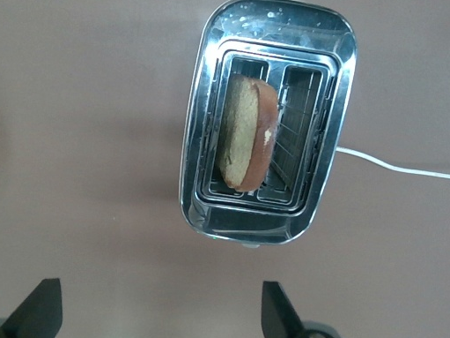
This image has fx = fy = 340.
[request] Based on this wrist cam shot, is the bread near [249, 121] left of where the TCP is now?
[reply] No.
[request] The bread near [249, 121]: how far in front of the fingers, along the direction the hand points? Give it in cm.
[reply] Close to 15.1 cm.
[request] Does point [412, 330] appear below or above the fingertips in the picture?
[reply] Point [412, 330] appears below the fingertips in the picture.
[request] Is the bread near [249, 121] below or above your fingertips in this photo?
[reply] The bread near [249, 121] appears above the fingertips in the photo.
